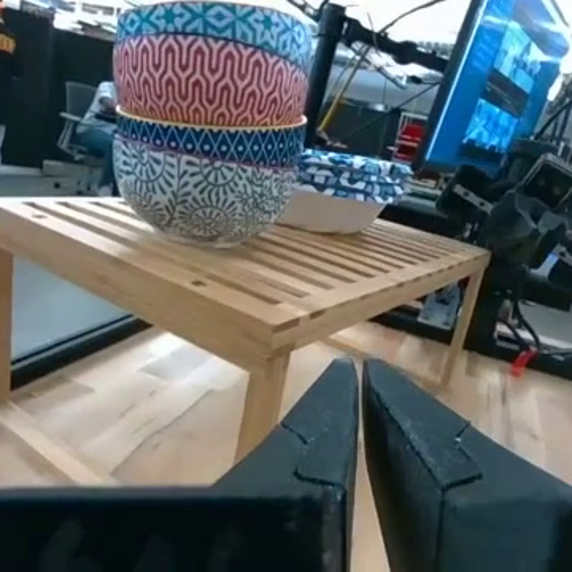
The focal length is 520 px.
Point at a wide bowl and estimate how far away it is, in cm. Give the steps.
Location: (197, 80)
Edges: (114, 74), (305, 87)
Size in pixels = sqrt((305 - 114)**2 + (87 - 74)**2) = 191 px
True size ~ 10.8 cm
Distance = focal length * true size / size in pixels = 520 * 10.8 / 191 = 29.4 cm
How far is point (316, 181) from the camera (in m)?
0.406
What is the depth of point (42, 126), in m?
5.004
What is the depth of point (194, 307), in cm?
24.8
